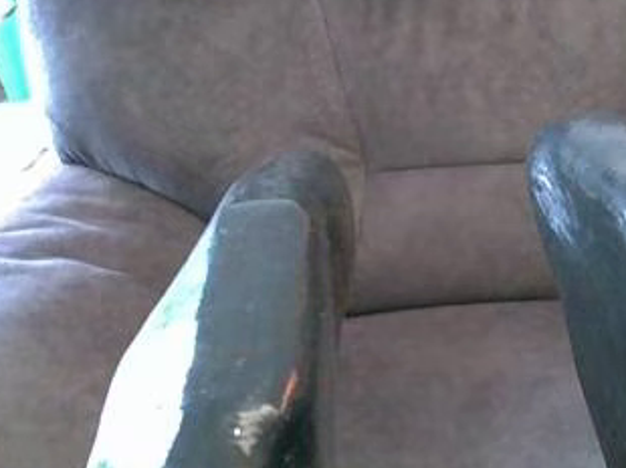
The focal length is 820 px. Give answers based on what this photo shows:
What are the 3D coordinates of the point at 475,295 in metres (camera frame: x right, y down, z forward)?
(0.138, 0.050, 0.679)

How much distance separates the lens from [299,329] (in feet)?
0.203

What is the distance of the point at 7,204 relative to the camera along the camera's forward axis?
703mm

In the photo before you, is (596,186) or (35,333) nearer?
(596,186)

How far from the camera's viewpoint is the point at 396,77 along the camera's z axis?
2.133ft

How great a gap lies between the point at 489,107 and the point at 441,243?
0.386 ft

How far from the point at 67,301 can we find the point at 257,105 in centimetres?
21.9

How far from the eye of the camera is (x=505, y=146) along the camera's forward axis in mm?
651

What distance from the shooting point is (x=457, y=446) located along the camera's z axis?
20.78 inches

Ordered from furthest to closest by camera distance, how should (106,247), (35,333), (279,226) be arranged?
(106,247)
(35,333)
(279,226)

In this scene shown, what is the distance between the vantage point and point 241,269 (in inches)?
2.63

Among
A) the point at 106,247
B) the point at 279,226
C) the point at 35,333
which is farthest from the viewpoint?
the point at 106,247

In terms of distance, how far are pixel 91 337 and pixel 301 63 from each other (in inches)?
10.80

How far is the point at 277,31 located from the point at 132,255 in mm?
213

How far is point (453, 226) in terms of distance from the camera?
663 mm

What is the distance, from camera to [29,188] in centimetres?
72.1

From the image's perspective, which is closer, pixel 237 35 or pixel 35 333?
pixel 35 333

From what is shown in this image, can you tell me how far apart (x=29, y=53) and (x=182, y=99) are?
163mm

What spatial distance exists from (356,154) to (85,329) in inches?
10.16

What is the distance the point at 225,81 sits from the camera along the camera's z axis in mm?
662

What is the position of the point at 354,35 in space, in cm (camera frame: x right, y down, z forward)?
(3.4, -16.3, 65.1)

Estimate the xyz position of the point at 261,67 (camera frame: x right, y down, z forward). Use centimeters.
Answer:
(-4.1, -13.7, 65.8)

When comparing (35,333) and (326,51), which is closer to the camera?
(35,333)
